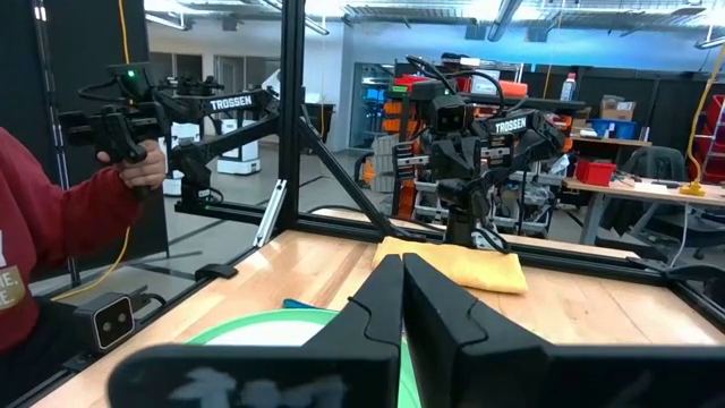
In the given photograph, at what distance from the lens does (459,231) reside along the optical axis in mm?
704

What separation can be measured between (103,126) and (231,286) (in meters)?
0.284

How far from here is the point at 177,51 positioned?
197.26 inches

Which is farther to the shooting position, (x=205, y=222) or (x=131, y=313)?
(x=205, y=222)

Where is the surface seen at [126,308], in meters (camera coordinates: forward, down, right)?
(0.395, 0.111, -0.258)

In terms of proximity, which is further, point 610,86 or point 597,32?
point 597,32

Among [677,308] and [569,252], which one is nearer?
[677,308]

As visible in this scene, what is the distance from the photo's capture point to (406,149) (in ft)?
1.851

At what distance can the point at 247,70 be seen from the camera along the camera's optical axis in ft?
16.273

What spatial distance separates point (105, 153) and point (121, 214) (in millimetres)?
112

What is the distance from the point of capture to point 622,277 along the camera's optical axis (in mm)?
654

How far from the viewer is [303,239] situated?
736 mm

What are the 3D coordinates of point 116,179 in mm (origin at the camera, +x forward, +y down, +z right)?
(557, -40, -380)

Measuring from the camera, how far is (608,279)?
65.5cm

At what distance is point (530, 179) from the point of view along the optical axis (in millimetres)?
2100

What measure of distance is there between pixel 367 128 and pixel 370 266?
483.5 cm

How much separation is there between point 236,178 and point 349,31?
8.619 ft

